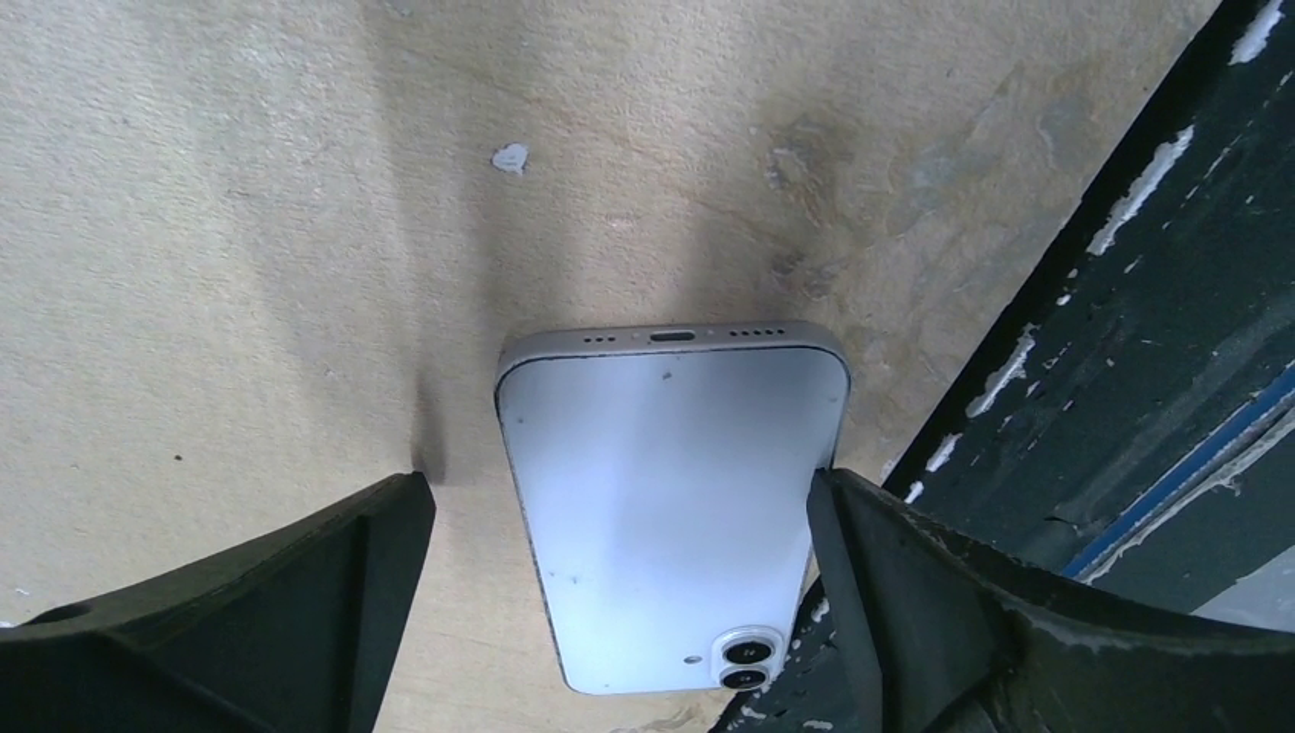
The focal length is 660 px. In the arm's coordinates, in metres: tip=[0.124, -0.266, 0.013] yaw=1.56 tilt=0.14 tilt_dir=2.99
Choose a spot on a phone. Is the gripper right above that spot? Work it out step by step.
Phone: at (672, 420)
Spot straight below the gripper: (623, 483)
Gap right in the picture ≈ 0.011 m
Gap up in the picture ≈ 0.021 m
Picture right, in the arm's axes = (cos(yaw), sin(yaw)) = (cos(1.56), sin(1.56)) = (0.011, 1.000)
Picture up, in the arm's axes = (-sin(yaw), cos(yaw)) = (-1.000, 0.011)
Move = gap right × picture right + gap up × picture up = 0.011 × (0.011, 1.000) + 0.021 × (-1.000, 0.011) = (-0.021, 0.011) m
New position = tip + move = (0.124, -0.266) + (-0.021, 0.011) = (0.103, -0.255) m
Distance to move = √((-0.021)² + 0.011²) = 0.024 m
Lined up (within 0.02 m)? 0.024 ≥ 0.02, so no
